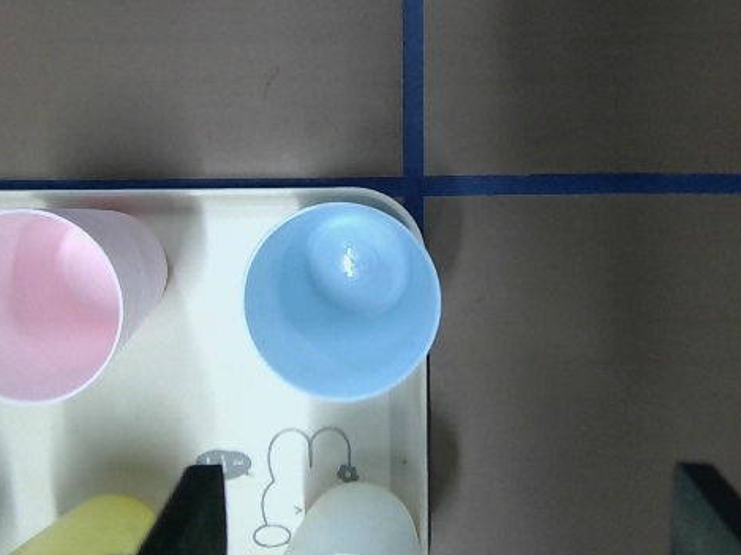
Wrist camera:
need to line up on the IKEA cup near <38, 291>, how much each way
Round it. The move is 0.18 metres left and 0.00 metres up.
Estimate the distance from the camera to the IKEA cup near <38, 291>. Round it. Looks like 0.33 metres.
Tell the distance of the fingers tips to the tray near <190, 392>. Round it. About 0.24 metres straight-line.
